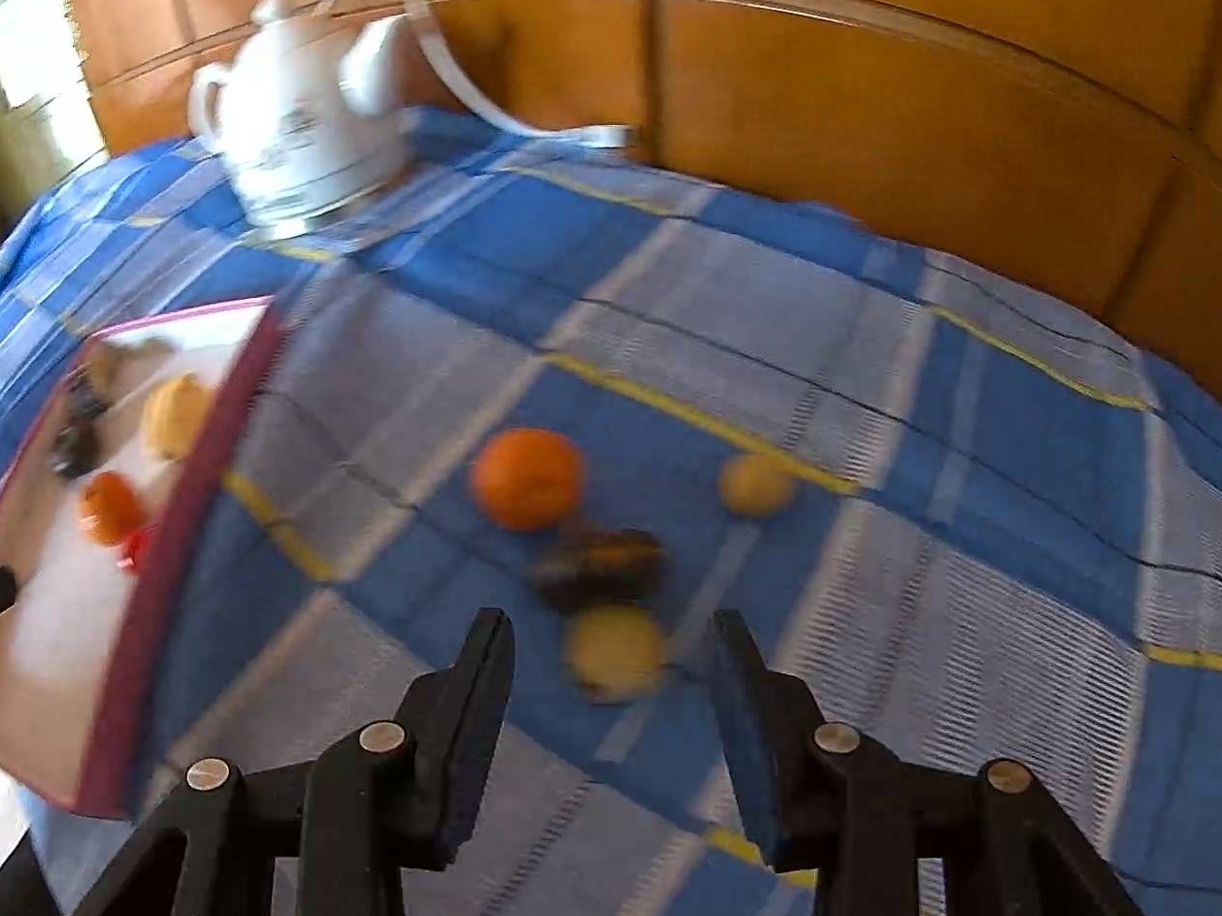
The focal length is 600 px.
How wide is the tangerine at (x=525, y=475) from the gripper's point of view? Looks like 4.5 centimetres.
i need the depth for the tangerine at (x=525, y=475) Looks like 22.6 centimetres.
